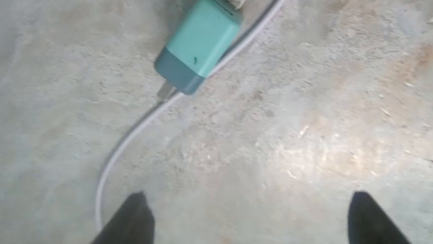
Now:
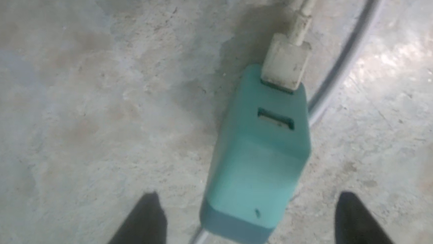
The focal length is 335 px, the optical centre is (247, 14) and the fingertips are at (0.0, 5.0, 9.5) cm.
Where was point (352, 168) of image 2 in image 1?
[260, 96]
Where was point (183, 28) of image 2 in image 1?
out of view
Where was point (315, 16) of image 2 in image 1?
out of view
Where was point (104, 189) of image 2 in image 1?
[68, 72]
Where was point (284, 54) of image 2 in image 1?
out of view
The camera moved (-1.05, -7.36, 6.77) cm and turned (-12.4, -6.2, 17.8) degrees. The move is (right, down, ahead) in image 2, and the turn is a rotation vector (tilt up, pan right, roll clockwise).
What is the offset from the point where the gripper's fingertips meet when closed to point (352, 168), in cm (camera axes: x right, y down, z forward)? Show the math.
In image 1: (260, 96)
Lens distortion: small
Without the rotation = (260, 96) rotated by (12.4, 6.2, -17.8) degrees = (308, 10)
Disparity in y = 10 − 168 = -158 px
Pixels from centre = 10 − 14 = -4 px
Depth = (focal length × move down − pixels from centre × move ahead) ÷ disparity = (335 × (-7.36) − (-4) × 6.77) ÷ (-158) = (-2465.6 − (-27.08)) ÷ (-158) = -2438.52 ÷ (-158) = 15.4 cm
Right of the camera ≈ 4.9 cm
Down from the camera ≈ 6.6 cm
Offset = (right, down, depth) − fingertips = (4.9, 6.6, 15.4) − (0.0, 5.0, 9.5) = (4.9, 1.6, 5.9) cm
Between the fingers? no
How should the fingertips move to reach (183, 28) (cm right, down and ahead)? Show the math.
In image 1: out of view, so can't triangulate
Depth by eye ≈ 14.0 cm
Right of the camera = (x − centre x) × depth ÷ focal length = (183 − 247) × 14.0 ÷ 335 = -2.7 cm
Down from the camera = (y − centre y) × depth ÷ focal length = (28 − 14) × 14.0 ÷ 335 = 0.6 cm
Offset = (right, down, depth) − fingertips = (-2.7, 0.6, 14.0) − (0.0, 5.0, 9.5) = (-2.7, -4.4, 4.5) cm
Between the fingers? no
